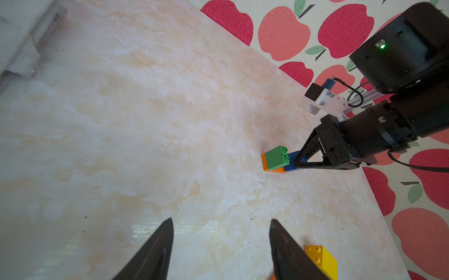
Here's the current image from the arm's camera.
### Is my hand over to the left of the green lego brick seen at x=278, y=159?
Yes.

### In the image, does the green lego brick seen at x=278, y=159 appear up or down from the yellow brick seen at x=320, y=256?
Up.

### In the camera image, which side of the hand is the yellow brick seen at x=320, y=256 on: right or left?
Right.

